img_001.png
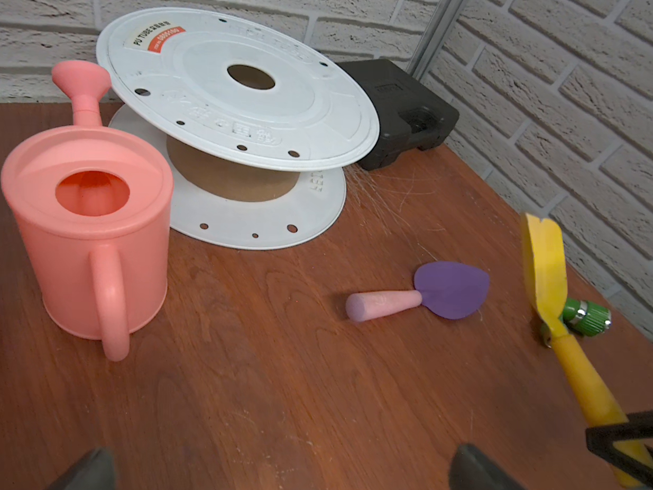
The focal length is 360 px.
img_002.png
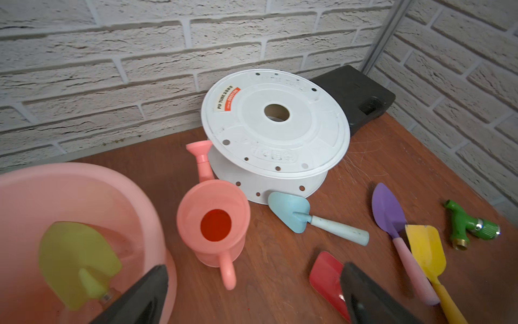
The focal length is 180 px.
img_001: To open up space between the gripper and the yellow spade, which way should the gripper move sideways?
left
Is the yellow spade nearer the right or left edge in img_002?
left
